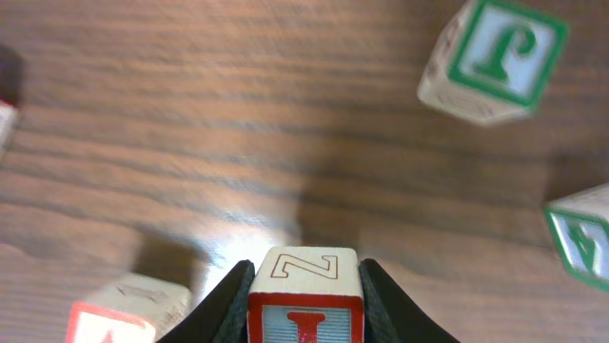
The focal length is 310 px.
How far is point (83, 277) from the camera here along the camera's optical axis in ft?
0.46

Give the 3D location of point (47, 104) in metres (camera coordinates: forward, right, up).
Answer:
(0.140, -0.117, 0.030)

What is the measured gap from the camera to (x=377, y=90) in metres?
0.13

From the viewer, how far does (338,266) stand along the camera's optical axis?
90 millimetres

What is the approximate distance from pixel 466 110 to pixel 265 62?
0.08 metres

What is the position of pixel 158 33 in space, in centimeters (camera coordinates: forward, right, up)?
(13.6, -6.3, 6.0)

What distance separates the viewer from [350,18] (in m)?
0.13

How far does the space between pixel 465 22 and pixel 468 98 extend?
2.4 centimetres

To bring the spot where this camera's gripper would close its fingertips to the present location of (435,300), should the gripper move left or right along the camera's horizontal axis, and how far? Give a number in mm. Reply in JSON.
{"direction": "right", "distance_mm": 56}

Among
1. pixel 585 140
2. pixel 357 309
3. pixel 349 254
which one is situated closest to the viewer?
pixel 357 309

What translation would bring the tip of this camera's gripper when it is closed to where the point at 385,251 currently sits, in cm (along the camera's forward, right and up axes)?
(3.4, 3.5, 0.1)

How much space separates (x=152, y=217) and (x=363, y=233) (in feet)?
0.30

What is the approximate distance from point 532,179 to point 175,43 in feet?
0.53

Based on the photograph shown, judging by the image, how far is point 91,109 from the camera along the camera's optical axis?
138mm

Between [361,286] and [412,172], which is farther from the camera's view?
[412,172]

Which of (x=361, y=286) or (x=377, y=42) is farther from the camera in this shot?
(x=377, y=42)

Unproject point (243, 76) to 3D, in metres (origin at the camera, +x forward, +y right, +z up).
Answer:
(0.133, -0.025, 0.040)

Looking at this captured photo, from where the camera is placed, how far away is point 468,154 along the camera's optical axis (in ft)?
0.41

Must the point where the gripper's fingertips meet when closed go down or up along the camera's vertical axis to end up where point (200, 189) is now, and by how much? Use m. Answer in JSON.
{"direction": "up", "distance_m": 0.027}

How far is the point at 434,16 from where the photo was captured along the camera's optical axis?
0.13m

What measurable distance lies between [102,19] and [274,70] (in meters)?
0.08

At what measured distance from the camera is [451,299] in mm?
127

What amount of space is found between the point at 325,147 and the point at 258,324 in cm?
7.5

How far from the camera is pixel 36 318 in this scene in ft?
0.46

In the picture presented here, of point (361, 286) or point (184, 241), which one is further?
point (184, 241)

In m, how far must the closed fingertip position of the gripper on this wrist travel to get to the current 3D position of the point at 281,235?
0.04

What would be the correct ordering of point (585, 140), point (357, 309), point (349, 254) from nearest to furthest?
1. point (357, 309)
2. point (349, 254)
3. point (585, 140)
